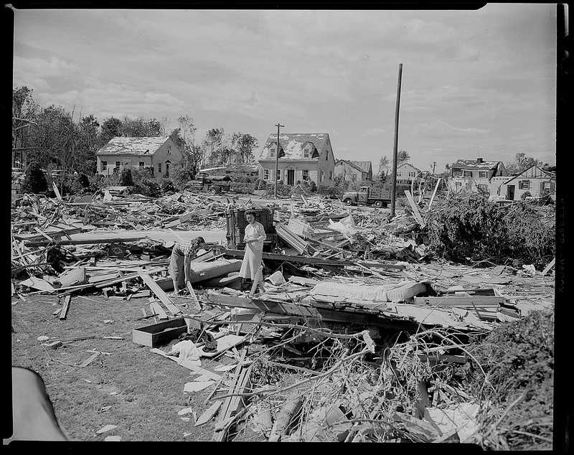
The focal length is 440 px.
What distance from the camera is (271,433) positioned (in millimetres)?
4902

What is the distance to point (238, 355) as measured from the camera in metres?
6.98

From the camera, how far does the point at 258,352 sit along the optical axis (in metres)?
6.88

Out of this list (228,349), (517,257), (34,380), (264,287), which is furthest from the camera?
(517,257)

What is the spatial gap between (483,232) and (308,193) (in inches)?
1100

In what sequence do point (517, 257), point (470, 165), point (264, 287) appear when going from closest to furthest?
1. point (264, 287)
2. point (517, 257)
3. point (470, 165)

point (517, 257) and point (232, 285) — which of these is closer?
point (232, 285)

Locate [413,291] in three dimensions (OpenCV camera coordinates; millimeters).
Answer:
(2256, 1131, 7918)

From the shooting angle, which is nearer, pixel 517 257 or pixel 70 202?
pixel 517 257

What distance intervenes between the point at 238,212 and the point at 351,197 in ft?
79.8

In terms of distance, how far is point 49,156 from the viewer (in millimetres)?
46062

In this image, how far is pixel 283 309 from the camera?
6402 mm

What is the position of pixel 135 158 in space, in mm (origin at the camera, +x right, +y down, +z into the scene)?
(-16831, -7636, 49531)

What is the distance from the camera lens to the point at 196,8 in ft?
13.4

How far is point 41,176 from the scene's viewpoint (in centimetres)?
3070

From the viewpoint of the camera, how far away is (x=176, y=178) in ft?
146

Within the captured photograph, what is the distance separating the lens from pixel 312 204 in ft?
104

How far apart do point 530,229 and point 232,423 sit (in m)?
13.6

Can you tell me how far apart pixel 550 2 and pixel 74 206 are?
84.9 feet

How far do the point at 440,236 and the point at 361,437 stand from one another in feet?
41.6

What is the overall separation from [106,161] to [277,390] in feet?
165

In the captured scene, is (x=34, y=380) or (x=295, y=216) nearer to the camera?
(x=34, y=380)

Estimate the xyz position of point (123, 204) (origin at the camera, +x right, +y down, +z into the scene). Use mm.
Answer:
(-10266, -1421, 27953)
